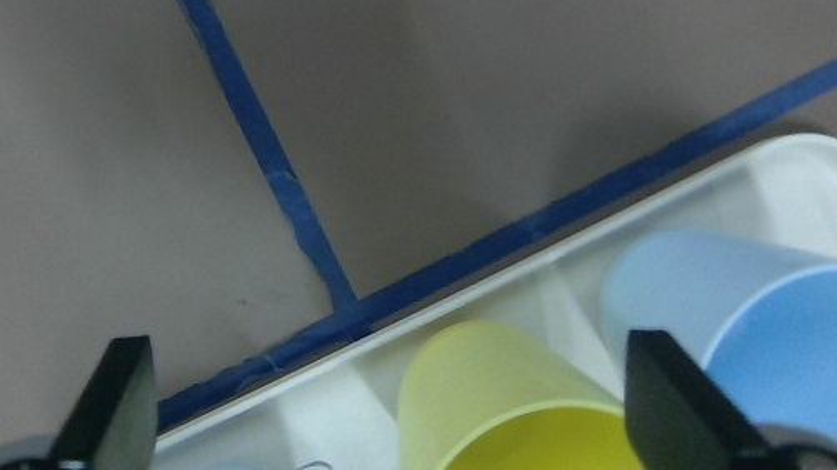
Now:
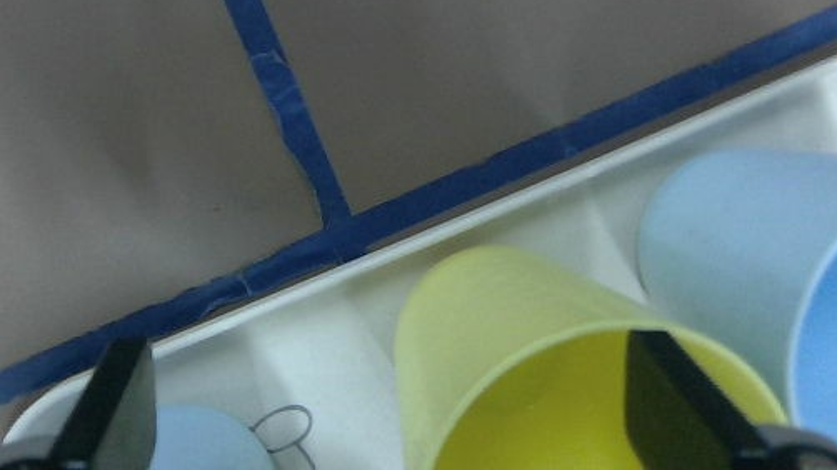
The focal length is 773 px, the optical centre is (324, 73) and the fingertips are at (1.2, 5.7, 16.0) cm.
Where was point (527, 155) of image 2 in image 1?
[501, 241]
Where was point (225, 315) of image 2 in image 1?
[257, 392]
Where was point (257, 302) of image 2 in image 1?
[283, 379]
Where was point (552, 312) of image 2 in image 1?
[524, 384]
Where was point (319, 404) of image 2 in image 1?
[338, 459]
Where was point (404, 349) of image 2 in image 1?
[406, 412]
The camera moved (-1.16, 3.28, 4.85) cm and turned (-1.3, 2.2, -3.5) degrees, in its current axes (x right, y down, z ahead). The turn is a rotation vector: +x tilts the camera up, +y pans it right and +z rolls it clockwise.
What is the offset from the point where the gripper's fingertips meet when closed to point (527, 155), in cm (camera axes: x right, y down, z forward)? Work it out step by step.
In image 1: (501, 241)
Lens distortion: small
With the camera's turn undone = (501, 241) rotated by (1.3, -2.2, 3.5) degrees = (459, 231)
Parallax in y = 231 - 155 = 76 px
Pixels from centre = 231 - 73 = 158 px
Depth = (focal length · move down - pixels from centre · move ahead) / parallax = (773 · 3.28 - 158 · 4.85) / 76 = (2535.44 - 766.3) / 76 = 1769.14 / 76 = 23.3 cm
Right of the camera = (x - centre x) · depth / focal length = (527 - 324) · 23.3 / 773 = 6.1 cm
Down from the camera = (y - centre y) · depth / focal length = (155 - 73) · 23.3 / 773 = 2.5 cm
Offset = (right, down, depth) - fingertips = (6.1, 2.5, 23.3) - (1.2, 5.7, 16.0) = (4.9, -3.2, 7.3) cm
Would closing now pinch that exact spot? no
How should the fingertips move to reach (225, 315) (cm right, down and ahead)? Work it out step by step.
In image 1: (257, 392)
Lens distortion: small
With the camera's turn undone = (257, 392) rotated by (1.3, -2.2, 3.5) degrees = (209, 368)
Parallax in y = 368 - 315 = 53 px
Pixels from centre = 368 - 73 = 295 px
Depth = (focal length · move down - pixels from centre · move ahead) / parallax = (773 · 3.28 - 295 · 4.85) / 53 = (2535.44 - 1430.75) / 53 = 1104.69 / 53 = 20.8 cm
Right of the camera = (x - centre x) · depth / focal length = (225 - 324) · 20.8 / 773 = -2.7 cm
Down from the camera = (y - centre y) · depth / focal length = (315 - 73) · 20.8 / 773 = 6.5 cm
Offset = (right, down, depth) - fingertips = (-2.7, 6.5, 20.8) - (1.2, 5.7, 16.0) = (-3.9, 0.8, 4.8) cm
Would closing now pinch that exact spot? no
